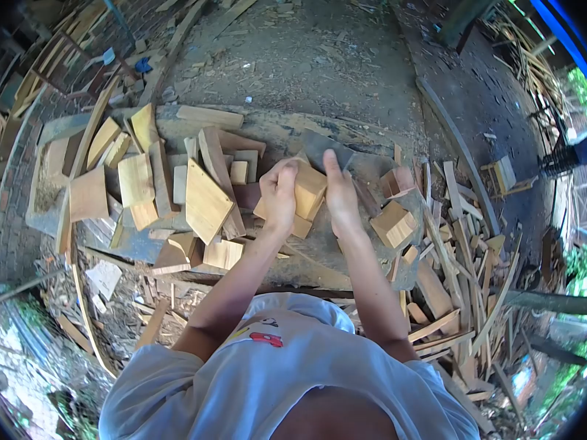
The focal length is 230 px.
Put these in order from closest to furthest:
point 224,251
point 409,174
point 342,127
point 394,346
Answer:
point 394,346
point 409,174
point 224,251
point 342,127

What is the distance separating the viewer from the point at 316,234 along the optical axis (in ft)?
1.857

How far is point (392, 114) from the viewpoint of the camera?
1521mm

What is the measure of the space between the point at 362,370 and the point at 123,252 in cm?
89.5

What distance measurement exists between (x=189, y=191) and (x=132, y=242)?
400 mm

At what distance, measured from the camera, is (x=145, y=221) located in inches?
23.02

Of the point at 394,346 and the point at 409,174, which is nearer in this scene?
the point at 394,346

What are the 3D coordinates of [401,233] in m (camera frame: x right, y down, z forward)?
(0.278, 0.036, 0.535)

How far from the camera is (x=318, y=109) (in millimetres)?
1453

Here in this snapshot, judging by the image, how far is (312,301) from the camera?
45.2cm

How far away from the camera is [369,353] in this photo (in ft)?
0.699

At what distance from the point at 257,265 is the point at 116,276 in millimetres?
1437

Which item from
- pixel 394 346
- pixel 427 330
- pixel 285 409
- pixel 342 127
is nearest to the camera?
pixel 285 409

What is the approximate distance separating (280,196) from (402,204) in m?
0.434

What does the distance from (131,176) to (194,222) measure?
248 millimetres

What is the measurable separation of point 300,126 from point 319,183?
0.558 metres

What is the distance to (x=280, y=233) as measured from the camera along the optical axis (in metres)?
0.332

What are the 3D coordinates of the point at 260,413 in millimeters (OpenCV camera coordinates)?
(-26, 159, 133)

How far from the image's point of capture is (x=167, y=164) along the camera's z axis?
23.79 inches

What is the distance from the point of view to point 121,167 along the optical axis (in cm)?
51.1

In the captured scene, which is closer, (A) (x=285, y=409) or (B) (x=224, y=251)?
(A) (x=285, y=409)

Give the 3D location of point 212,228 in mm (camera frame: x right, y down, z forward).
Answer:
(-205, 22, 548)
